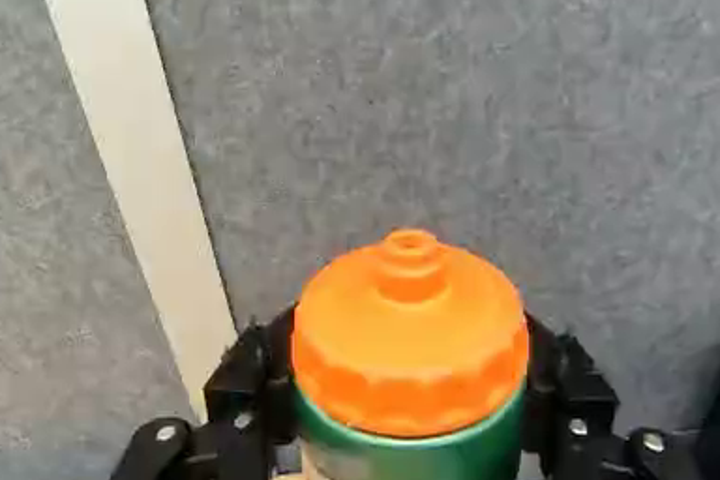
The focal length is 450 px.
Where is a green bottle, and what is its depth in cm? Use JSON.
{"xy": [411, 342], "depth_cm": 10.8}
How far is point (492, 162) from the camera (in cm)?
24.5
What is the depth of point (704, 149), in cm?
25.2
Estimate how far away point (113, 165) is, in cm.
22.5
